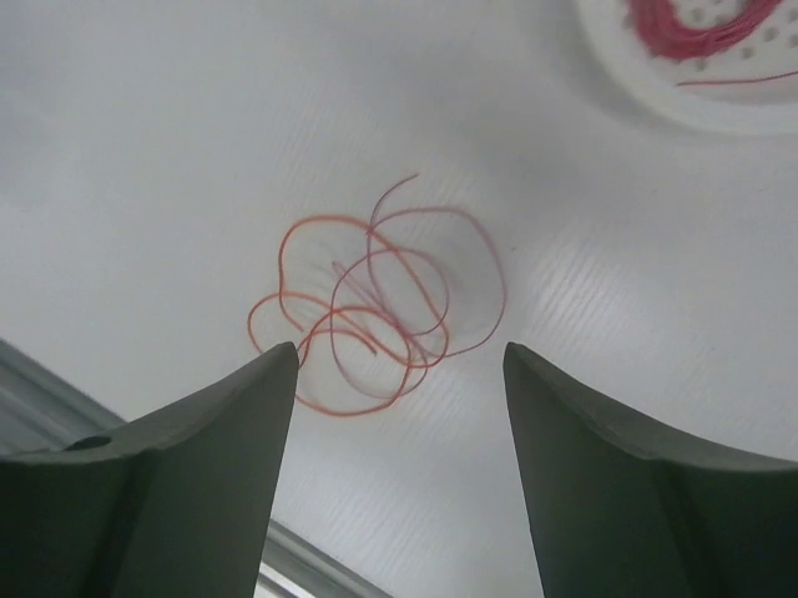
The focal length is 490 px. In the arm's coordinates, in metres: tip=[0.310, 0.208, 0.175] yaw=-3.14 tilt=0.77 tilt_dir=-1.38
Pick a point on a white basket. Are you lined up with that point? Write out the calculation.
White basket: at (754, 109)
Going straight down, the gripper lands at: (445, 299)
Error right in the image: about 0.162 m
Error up in the image: about 0.106 m
Image right, in the arm's axes = (cos(yaw), sin(yaw)) = (cos(-3.14), sin(-3.14)) = (-1.000, -0.002)
Image up, in the arm's axes = (-sin(yaw), cos(yaw)) = (0.002, -1.000)
Move = error right * image right + error up * image up = 0.162 * (-1.000, -0.002) + 0.106 * (0.002, -1.000) = (-0.162, -0.106) m
Goal = tip + move = (0.310, 0.208) + (-0.162, -0.106) = (0.148, 0.102) m
Length of the move = sqrt((-0.162)^2 + (-0.106)^2) = 0.194 m
Lined up (within 0.02 m)? 0.194 >= 0.02, so no
